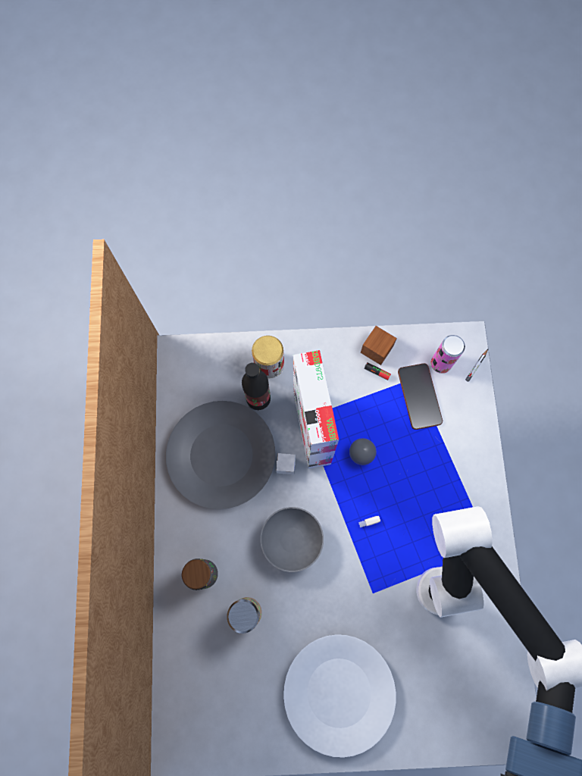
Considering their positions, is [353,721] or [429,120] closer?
[353,721]

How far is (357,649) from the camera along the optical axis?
138.4 centimetres

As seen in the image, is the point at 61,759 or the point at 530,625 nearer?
the point at 530,625

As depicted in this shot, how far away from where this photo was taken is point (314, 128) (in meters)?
2.62

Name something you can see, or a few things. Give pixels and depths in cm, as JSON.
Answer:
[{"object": "box", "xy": [314, 409], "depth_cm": 124.2}, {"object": "bottle", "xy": [255, 387], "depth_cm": 139.4}]

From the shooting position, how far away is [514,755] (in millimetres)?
1081

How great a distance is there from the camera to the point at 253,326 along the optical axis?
2381 millimetres

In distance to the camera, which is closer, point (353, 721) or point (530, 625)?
point (530, 625)

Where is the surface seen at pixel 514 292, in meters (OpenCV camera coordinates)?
(0.843, -0.359, 2.411)

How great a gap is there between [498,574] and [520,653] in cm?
39.2

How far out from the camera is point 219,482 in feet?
4.91

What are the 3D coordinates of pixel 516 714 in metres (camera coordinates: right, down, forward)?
(0.480, 0.695, 1.360)

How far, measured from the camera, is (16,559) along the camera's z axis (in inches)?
84.82

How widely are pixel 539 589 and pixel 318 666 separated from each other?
1.06m

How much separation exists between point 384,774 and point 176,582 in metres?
1.07

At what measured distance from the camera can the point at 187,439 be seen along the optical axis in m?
1.52

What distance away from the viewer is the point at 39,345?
2.37 metres

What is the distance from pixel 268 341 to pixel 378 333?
27.0cm
